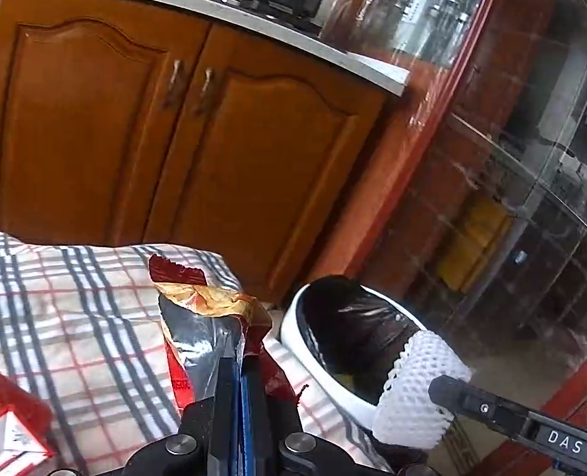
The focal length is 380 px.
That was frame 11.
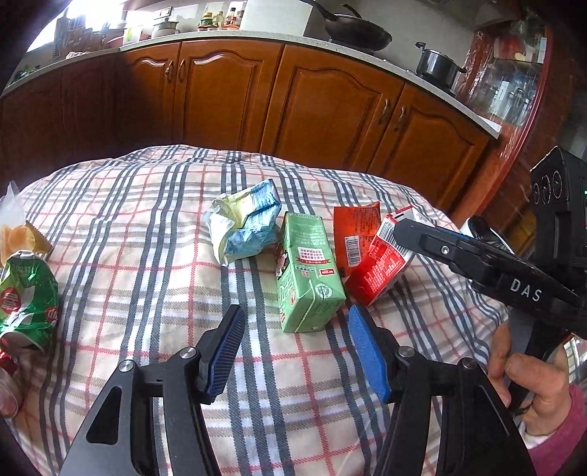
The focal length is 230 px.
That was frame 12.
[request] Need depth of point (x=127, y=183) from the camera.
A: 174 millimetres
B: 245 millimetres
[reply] B
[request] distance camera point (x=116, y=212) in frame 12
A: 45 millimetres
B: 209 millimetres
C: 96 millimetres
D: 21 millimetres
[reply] B
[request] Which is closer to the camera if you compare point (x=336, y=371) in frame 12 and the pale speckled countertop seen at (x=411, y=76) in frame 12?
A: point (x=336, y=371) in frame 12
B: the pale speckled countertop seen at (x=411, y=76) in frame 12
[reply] A
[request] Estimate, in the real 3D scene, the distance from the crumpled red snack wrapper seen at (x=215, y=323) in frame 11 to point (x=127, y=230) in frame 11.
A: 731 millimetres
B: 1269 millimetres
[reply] A
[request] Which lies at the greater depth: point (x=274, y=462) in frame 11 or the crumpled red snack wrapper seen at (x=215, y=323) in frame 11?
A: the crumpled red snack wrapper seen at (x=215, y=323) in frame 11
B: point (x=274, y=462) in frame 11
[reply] A
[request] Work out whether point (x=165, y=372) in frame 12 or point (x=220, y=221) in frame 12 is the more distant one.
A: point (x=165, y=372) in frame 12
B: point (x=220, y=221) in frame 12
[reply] B
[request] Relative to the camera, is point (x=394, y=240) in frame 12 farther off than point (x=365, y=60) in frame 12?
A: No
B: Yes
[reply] A
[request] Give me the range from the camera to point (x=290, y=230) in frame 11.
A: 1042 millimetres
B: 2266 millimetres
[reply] A
